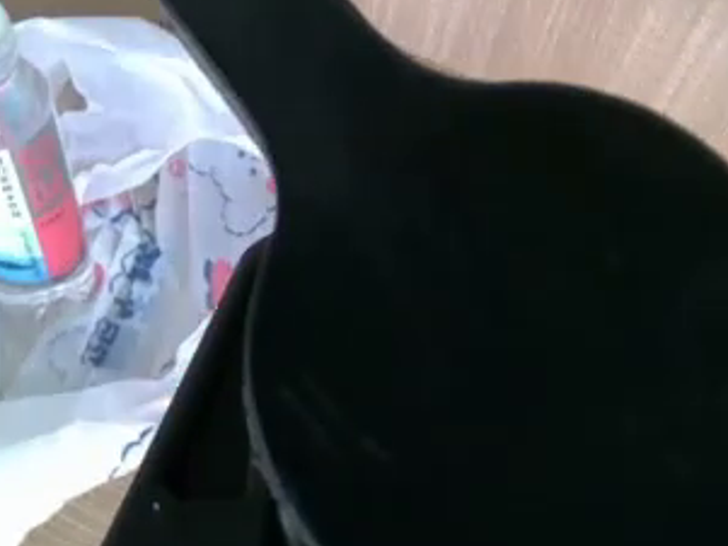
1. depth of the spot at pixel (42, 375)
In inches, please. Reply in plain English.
From the lens, the spot at pixel (42, 375) is about 17.3 in away.
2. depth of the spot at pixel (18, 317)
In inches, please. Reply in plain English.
From the lens, the spot at pixel (18, 317) is about 18.1 in away.
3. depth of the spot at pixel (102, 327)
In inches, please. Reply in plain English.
From the lens, the spot at pixel (102, 327) is about 18.3 in away.
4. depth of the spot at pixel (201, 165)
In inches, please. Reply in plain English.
From the lens, the spot at pixel (201, 165) is about 19.0 in away.
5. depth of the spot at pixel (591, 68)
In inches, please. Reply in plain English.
From the lens, the spot at pixel (591, 68) is about 22.8 in away.
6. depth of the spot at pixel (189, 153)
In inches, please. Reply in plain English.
From the lens, the spot at pixel (189, 153) is about 19.0 in away.
